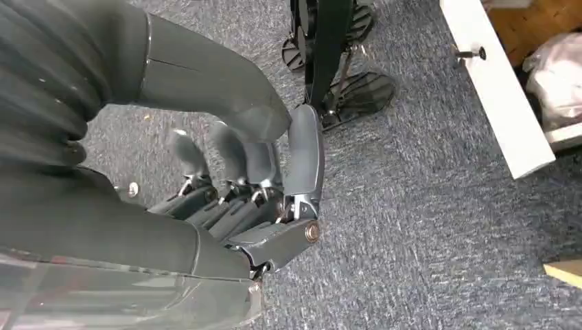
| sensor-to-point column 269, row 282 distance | 27.5 inches |
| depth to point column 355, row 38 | 27.6 inches |
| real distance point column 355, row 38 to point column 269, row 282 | 24.0 inches |
